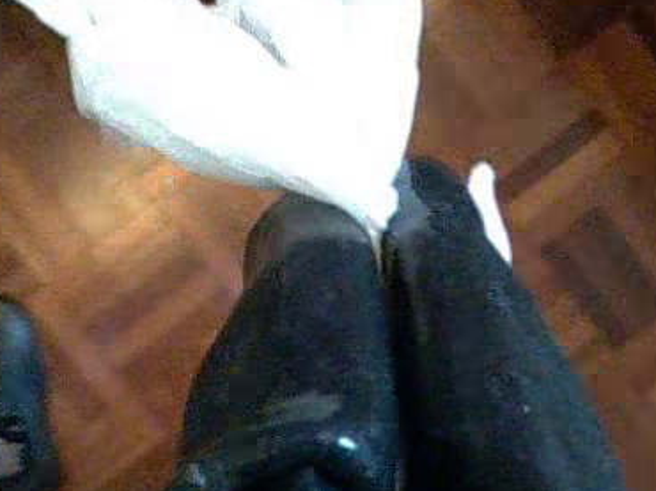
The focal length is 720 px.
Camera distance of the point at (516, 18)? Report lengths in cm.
70.8
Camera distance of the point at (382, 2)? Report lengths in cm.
8.7
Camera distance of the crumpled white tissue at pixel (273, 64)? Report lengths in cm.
8.3
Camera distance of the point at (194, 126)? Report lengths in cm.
7.8
